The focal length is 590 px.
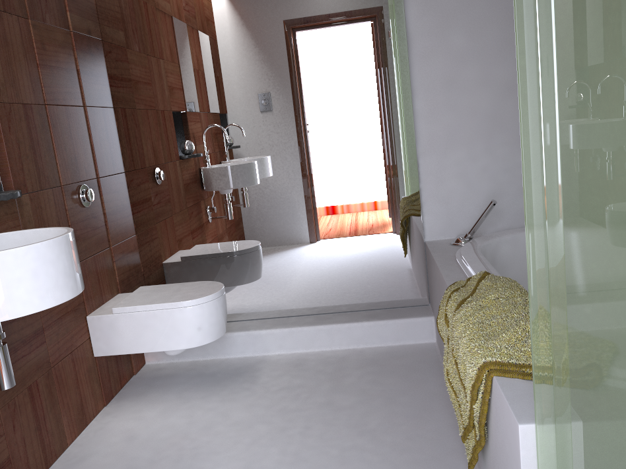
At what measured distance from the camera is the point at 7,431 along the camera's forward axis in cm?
184

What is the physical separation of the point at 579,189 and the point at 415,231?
1995mm

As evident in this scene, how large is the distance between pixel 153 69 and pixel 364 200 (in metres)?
1.19

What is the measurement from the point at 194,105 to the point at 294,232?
0.78 meters

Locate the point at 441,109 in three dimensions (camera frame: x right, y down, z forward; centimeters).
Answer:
(60, -59, 275)

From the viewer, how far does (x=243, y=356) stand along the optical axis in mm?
2871

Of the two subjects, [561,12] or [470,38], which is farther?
[470,38]

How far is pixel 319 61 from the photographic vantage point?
273cm

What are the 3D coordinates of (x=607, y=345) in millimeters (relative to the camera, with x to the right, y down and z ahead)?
(404, 152, 809)

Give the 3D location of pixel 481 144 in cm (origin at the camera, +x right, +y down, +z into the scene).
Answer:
(79, -42, 276)

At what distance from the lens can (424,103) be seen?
9.02 ft

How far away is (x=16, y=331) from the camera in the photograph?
76.3 inches

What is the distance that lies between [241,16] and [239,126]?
0.50 metres

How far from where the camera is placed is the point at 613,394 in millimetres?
804

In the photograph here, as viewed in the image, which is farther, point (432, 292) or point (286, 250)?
point (286, 250)

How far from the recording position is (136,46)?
2.79 m

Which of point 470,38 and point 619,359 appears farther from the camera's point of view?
point 470,38

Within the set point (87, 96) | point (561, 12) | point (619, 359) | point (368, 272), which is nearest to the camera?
point (619, 359)

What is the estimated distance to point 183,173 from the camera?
289 cm

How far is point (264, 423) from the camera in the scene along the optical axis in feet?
7.19

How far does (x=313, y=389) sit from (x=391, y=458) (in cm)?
61

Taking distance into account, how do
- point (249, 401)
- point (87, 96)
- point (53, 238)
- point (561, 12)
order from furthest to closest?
point (87, 96)
point (249, 401)
point (53, 238)
point (561, 12)

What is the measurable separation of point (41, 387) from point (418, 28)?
216 cm
